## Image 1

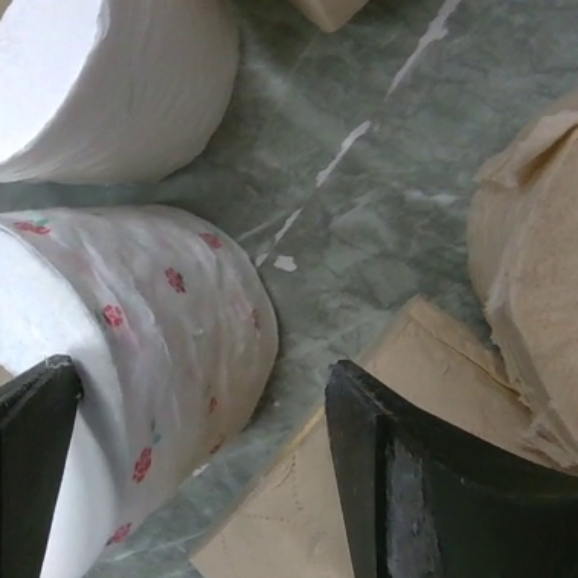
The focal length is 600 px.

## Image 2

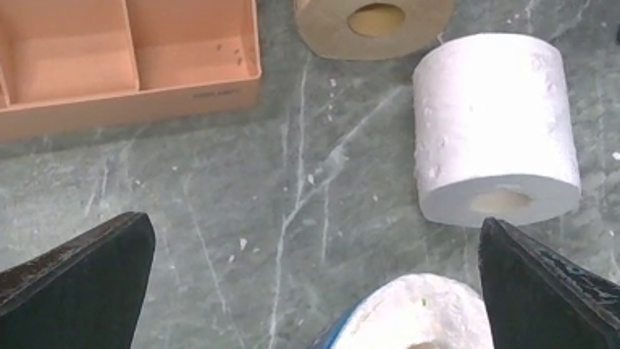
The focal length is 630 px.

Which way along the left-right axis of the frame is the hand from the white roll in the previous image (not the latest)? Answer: right
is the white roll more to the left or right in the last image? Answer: right
